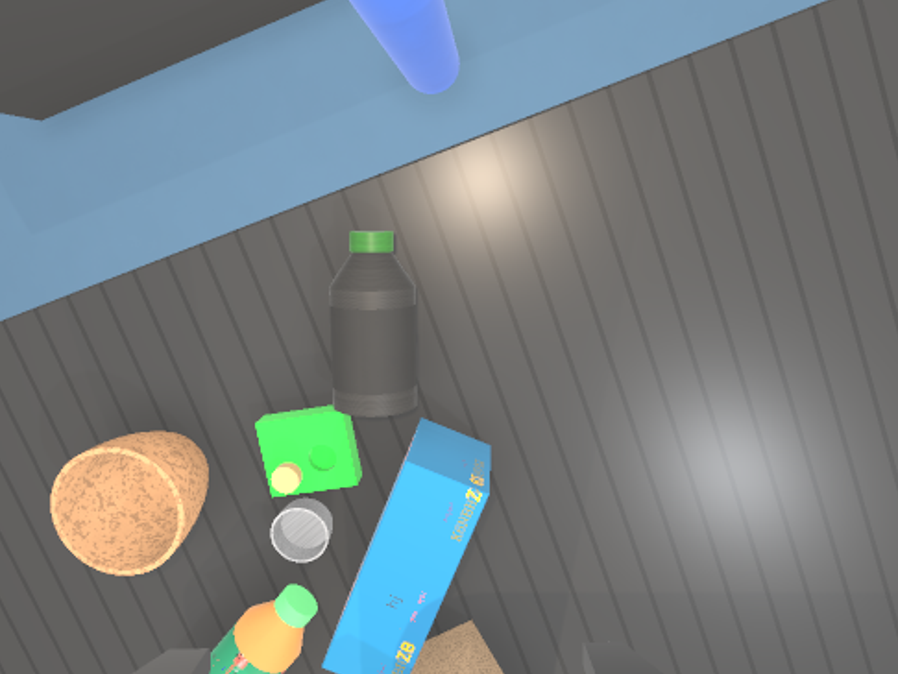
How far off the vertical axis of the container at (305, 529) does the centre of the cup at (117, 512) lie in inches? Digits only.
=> 4.5
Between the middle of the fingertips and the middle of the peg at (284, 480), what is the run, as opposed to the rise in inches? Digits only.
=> 7.2
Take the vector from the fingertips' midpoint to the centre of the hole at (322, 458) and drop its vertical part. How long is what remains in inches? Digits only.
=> 6.1
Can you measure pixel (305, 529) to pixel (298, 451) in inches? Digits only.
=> 2.8
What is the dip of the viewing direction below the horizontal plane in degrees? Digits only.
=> 79
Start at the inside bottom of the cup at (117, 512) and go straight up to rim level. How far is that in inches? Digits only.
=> 2.9
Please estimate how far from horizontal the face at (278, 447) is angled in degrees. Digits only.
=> 0
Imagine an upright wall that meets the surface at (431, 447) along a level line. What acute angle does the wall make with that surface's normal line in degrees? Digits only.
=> 90
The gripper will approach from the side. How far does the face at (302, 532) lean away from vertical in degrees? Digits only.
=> 90
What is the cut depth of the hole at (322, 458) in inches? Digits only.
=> 0.3
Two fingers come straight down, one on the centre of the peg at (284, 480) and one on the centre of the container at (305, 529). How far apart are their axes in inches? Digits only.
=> 1.9
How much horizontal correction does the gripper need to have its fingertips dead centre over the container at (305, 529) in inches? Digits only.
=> 8.4
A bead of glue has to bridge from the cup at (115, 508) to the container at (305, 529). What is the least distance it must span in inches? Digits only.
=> 2.1
